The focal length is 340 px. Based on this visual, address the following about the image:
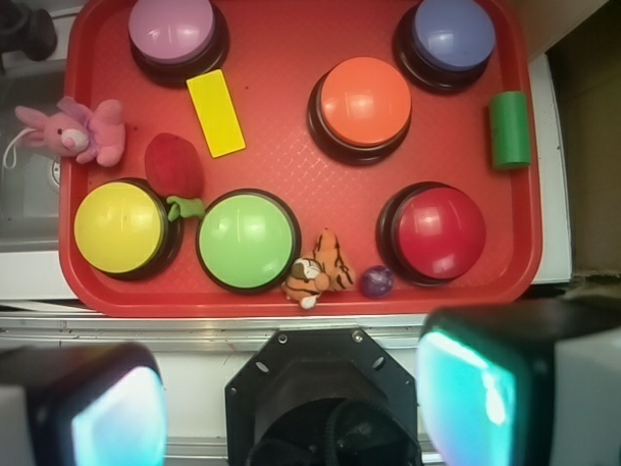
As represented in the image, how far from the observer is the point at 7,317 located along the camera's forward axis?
0.256 metres

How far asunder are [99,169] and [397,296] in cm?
27.2

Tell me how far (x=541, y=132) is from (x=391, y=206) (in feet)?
0.559

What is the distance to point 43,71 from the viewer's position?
0.901 ft

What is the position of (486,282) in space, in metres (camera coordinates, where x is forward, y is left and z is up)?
(0.294, -0.154, -0.043)

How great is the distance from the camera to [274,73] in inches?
11.35

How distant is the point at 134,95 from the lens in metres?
0.278

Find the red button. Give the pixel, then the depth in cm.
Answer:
[440, 231], 25.6 cm

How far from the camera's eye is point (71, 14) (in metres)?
0.281

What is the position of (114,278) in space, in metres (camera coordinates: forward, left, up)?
(0.263, 0.161, -0.037)

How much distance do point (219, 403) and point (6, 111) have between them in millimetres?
323

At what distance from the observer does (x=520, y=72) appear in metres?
0.298

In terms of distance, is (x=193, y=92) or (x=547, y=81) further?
(x=547, y=81)

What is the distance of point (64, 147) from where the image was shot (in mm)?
238

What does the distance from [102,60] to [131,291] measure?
0.670ft

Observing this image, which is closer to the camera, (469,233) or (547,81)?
(469,233)

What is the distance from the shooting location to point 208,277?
0.888ft

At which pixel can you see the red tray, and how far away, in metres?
(276, 116), 0.286 metres
